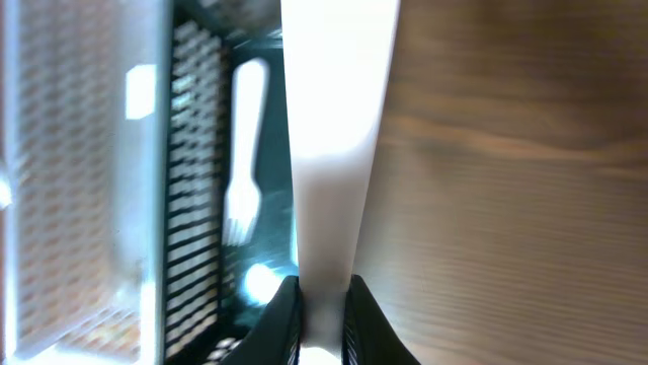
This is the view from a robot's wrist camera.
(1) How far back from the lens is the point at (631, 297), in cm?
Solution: Roughly 25.3 cm.
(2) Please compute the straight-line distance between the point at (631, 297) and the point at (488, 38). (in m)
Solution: My estimate is 0.231 m.
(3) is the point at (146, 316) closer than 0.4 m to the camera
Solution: yes
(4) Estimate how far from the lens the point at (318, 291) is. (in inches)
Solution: 3.8 in.
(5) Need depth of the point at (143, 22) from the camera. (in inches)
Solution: Looks like 12.1 in.
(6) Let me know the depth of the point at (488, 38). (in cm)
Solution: I'd say 26.2 cm.
